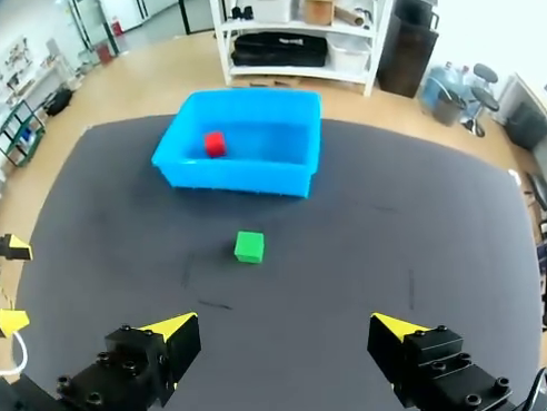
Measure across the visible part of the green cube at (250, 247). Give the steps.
True size: about 3.7 cm
Edge pixels: (234, 247), (265, 247)
Size in pixels = 265 - 234 = 31 px
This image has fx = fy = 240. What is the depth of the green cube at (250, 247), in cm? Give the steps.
Distance = focal length * true size / size in pixels = 240 * 3.7 / 31 = 28.6 cm
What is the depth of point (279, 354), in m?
0.255
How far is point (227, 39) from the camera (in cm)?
125.4
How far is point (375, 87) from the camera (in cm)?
158.0
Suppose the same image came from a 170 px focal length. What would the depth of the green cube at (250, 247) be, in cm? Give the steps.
Distance = focal length * true size / size in pixels = 170 * 3.7 / 31 = 20.3 cm
